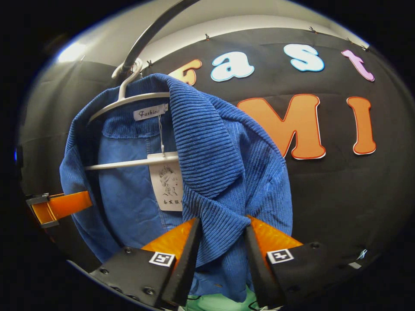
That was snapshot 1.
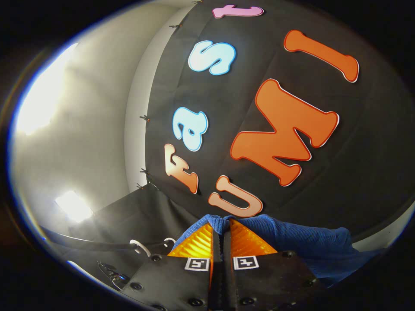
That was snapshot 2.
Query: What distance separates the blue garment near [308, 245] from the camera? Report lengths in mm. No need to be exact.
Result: 91 mm
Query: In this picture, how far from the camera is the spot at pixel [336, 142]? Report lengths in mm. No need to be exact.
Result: 323 mm
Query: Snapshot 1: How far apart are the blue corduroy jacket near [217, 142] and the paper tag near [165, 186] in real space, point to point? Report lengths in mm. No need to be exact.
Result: 104 mm
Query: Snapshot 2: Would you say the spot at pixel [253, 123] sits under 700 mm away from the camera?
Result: yes
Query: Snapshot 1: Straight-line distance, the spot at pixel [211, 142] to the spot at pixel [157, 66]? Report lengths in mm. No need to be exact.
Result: 1237 mm
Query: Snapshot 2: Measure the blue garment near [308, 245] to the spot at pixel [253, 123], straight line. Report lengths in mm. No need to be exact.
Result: 485 mm
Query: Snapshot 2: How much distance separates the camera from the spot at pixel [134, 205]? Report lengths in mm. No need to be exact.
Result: 1020 mm
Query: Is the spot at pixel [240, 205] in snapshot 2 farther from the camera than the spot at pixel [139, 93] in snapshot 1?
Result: yes
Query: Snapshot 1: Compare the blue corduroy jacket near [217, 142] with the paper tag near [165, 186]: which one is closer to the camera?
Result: the blue corduroy jacket
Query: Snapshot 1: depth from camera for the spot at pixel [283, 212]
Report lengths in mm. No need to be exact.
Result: 139 mm
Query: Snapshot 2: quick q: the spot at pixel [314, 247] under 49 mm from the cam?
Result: no
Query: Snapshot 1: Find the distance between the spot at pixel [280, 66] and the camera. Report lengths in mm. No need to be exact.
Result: 494 mm
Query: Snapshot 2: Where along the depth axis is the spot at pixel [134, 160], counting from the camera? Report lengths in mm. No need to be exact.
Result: 1358 mm
